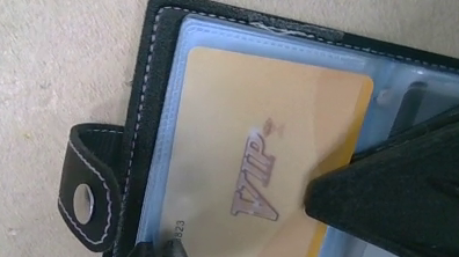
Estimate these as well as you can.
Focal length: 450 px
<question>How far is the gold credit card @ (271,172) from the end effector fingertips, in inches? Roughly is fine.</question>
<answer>2</answer>
